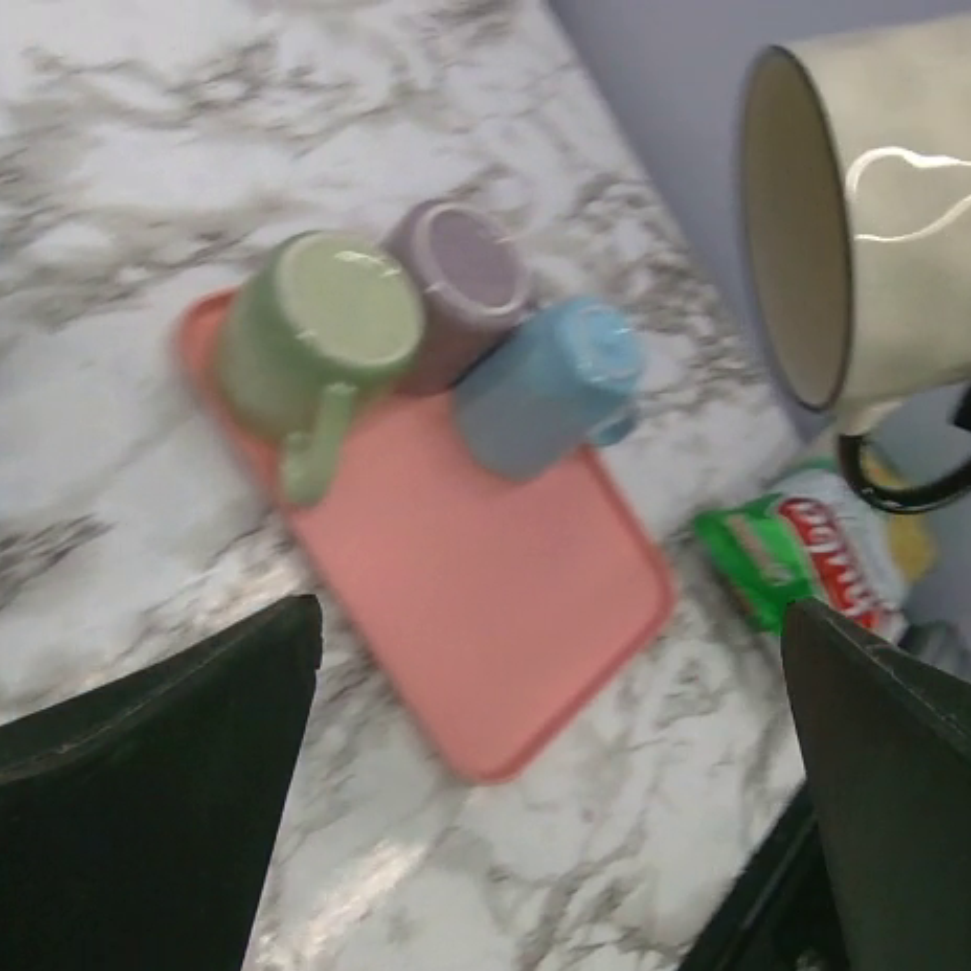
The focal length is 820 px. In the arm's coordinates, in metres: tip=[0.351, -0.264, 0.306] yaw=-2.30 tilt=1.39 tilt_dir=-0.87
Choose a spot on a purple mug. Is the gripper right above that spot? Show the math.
Purple mug: pixel (463, 273)
Where the gripper would land: (168, 791)
Error right in the image ≈ 0.072 m
Error up in the image ≈ 0.264 m
Image right, in the arm's axes = (cos(yaw), sin(yaw)) = (cos(-2.30), sin(-2.30)) = (-0.666, -0.746)
Image up, in the arm's axes = (-sin(yaw), cos(yaw)) = (0.746, -0.666)
Move = error right × image right + error up × image up = 0.072 × (-0.666, -0.746) + 0.264 × (0.746, -0.666) = (0.149, -0.230) m
Target = tip + move = (0.351, -0.264) + (0.149, -0.230) = (0.500, -0.494) m
Distance to move = √(0.149² + (-0.230)²) = 0.274 m
Lined up (within 0.02 m)? 0.274 ≥ 0.02, so no
